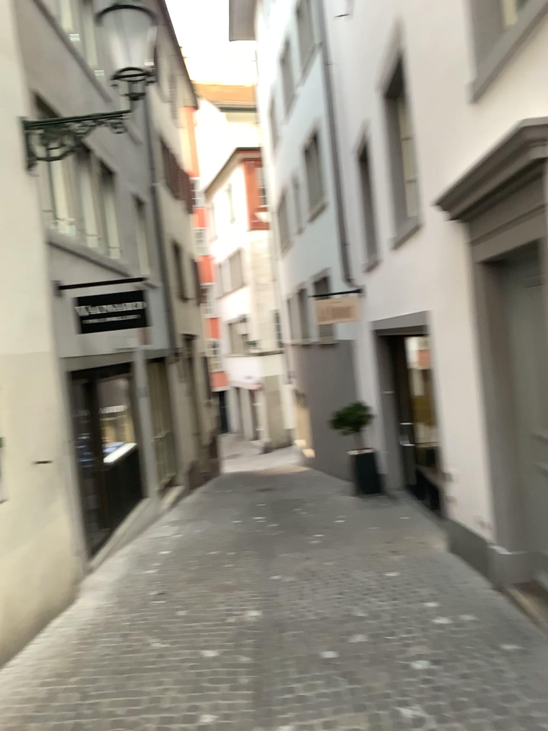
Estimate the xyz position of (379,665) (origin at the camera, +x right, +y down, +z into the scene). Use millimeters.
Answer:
(595, 1719, 3484)

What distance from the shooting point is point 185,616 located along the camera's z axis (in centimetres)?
453

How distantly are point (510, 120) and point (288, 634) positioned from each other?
11.3 feet

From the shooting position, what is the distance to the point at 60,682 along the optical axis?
3586mm

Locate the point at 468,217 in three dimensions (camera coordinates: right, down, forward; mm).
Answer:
(1368, -1037, 4336)

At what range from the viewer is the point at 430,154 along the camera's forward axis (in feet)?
15.7

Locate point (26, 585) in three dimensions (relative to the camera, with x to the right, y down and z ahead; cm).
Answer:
(-173, 154, 424)

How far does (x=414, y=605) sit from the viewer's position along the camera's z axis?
433cm

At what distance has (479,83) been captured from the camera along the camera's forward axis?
381 cm

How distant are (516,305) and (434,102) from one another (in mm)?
1697

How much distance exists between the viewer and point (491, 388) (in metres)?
4.38

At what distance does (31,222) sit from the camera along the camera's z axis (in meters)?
4.87

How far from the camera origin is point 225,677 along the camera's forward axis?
3.55 metres

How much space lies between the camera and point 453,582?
473cm

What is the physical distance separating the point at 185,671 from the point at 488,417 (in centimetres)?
263
